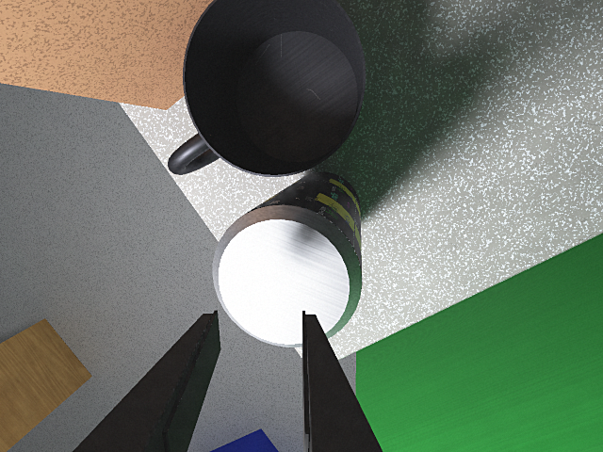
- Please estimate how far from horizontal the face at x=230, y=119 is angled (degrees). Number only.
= 86
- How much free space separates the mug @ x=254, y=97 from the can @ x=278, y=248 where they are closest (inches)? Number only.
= 0.2
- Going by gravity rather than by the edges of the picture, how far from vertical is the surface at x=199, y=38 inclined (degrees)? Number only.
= 0
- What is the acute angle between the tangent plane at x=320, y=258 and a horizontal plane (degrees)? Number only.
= 0
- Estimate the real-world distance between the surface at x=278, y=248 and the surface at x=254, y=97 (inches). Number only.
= 5.8
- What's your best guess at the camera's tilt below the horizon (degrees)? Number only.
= 73
